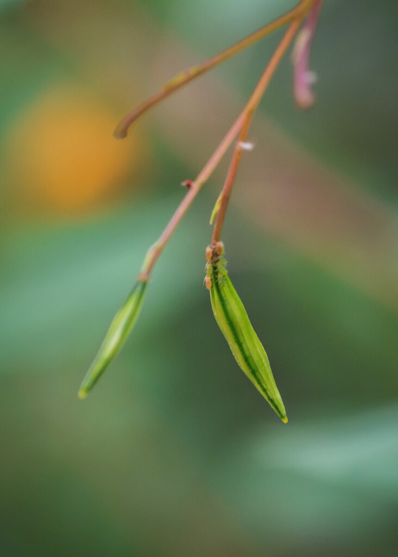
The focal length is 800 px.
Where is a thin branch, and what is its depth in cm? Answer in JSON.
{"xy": [218, 156], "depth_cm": 8.6}
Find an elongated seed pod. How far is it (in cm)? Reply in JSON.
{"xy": [241, 334], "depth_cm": 8.8}
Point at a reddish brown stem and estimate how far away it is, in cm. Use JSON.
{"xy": [248, 122], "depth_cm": 9.1}
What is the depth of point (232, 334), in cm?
8.8
